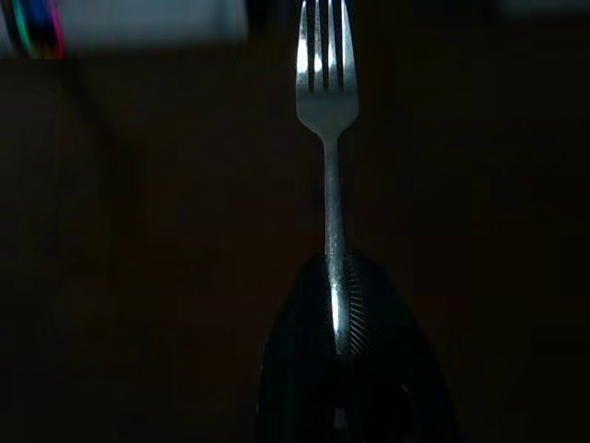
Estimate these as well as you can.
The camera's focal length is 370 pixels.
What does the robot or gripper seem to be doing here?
Holding or picking up a fork
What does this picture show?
A very dim view of a shiny metal fork, tines pointing up, with its handle at a black gripper over a dark surface and some pale shapes along the top edge.
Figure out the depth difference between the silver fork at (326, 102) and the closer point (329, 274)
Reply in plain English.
Estimated 3.3 cm.
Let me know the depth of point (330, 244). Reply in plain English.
The depth is 10.1 cm.
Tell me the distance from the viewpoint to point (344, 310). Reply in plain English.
8.3 cm from the camera.
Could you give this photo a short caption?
Fork in a dark gripper's jaws
